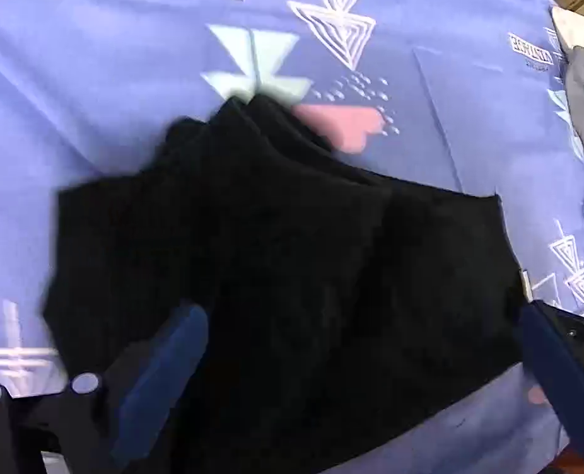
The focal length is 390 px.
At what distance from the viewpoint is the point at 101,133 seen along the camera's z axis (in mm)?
240

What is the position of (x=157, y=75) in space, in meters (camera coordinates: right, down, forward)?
(-0.107, -0.119, 0.267)

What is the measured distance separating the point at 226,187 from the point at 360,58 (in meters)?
0.21

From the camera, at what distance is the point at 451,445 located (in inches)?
10.36

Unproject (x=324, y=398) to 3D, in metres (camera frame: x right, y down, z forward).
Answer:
(0.018, 0.106, 0.240)

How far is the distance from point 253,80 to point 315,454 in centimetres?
28.4

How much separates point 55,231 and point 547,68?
80.8 cm

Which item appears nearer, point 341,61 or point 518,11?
point 341,61

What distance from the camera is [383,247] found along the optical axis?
28.9 cm

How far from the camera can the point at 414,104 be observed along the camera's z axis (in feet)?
1.25

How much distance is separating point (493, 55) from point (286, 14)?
35.4 cm

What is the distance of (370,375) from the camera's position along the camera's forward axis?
25.5cm

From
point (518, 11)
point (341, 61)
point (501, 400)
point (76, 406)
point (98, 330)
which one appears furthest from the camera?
point (518, 11)

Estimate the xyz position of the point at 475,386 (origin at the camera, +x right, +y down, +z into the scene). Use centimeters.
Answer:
(14.8, 13.1, 28.4)

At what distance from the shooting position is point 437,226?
0.31m

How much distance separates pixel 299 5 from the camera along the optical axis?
0.33 m

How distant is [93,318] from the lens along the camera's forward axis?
20.6 centimetres

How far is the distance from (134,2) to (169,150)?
14.4 cm

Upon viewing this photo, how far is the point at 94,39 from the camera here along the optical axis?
0.24 m

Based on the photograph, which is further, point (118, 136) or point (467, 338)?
point (467, 338)

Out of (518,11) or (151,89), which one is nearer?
(151,89)

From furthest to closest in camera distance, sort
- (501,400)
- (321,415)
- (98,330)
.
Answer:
(501,400) > (321,415) > (98,330)

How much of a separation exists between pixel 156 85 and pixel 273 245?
0.15 meters
